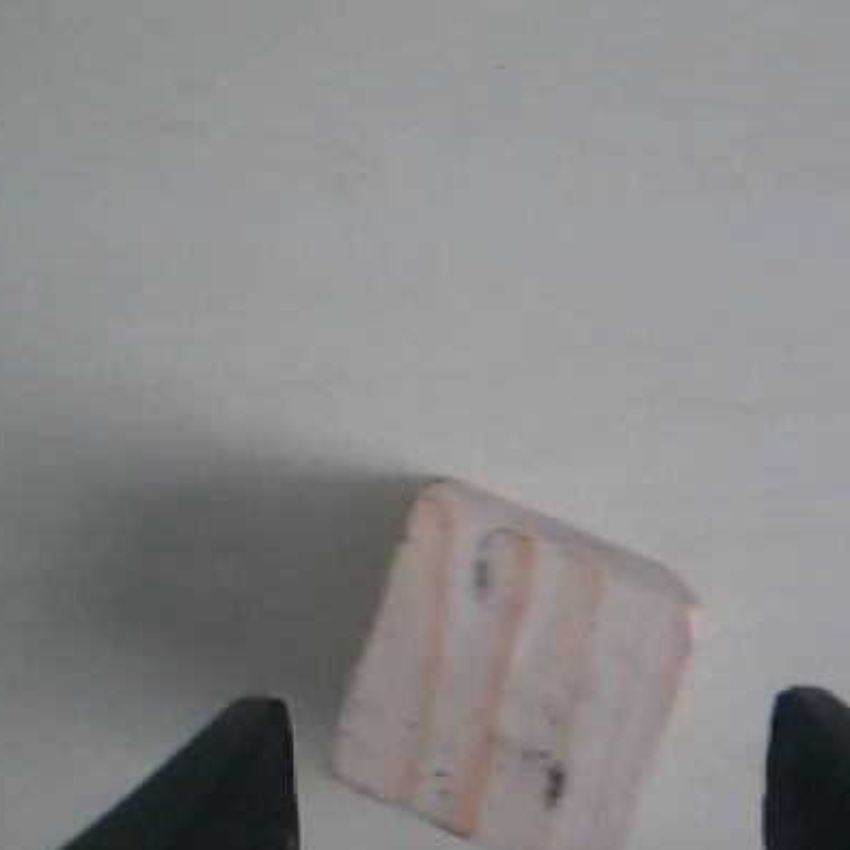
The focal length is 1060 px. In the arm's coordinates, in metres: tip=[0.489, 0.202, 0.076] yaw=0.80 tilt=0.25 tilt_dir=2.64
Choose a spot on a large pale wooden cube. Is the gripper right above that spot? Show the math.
Large pale wooden cube: at (514, 684)
Spot straight below the gripper: (543, 654)
Gap right in the image ≈ -0.005 m
Gap up in the image ≈ -0.005 m
Image right, in the arm's axes = (cos(yaw), sin(yaw)) = (cos(0.80), sin(0.80)) = (0.697, 0.717)
Image up, in the arm's axes = (-sin(yaw), cos(yaw)) = (-0.717, 0.697)
Move = gap right * image right + gap up * image up = -0.005 * (0.697, 0.717) + (-0.005) * (-0.717, 0.697) = (0.000, -0.007) m
Goal = tip + move = (0.489, 0.202) + (0.000, -0.007) = (0.489, 0.195) m
Distance to move = sqrt(0.000^2 + (-0.007)^2) = 0.007 m
Lined up (within 0.02 m)? 0.007 < 0.02, so yes
